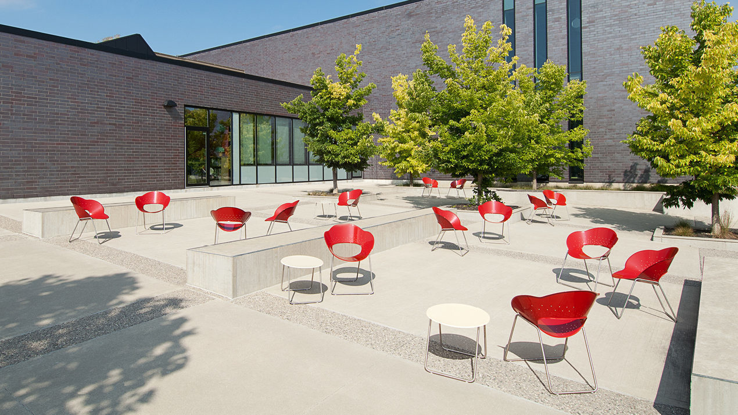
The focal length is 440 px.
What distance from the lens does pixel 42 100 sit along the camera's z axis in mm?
14914

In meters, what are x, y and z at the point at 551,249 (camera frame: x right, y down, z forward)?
(3.62, 0.82, 8.68)

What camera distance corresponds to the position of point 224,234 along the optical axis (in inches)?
369

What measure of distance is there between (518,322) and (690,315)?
1.99 m

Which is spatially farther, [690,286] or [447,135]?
[447,135]

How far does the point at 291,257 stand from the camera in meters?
5.57

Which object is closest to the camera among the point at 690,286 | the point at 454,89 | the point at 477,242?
the point at 690,286

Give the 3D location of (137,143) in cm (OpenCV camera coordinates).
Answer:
(-927, -255, 1753)

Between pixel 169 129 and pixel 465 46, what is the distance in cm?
1260

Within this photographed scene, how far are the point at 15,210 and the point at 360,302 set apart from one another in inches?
503

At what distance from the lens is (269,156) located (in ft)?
76.2

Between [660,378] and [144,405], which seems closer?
[144,405]

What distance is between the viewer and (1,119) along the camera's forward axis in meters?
14.1

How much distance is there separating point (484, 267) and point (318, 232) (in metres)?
2.73

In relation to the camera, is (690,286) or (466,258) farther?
(466,258)

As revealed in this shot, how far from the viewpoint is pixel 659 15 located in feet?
69.1

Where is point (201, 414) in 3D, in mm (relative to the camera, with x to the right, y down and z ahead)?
(-1080, 1335, 2832)

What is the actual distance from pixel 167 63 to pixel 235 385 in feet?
60.3

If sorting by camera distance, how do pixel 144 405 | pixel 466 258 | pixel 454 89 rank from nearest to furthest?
pixel 144 405 < pixel 466 258 < pixel 454 89

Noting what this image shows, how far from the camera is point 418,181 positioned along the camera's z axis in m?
28.3

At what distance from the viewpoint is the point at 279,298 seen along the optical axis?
533 cm

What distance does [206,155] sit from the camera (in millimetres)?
20109

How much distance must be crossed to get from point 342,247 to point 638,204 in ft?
47.7
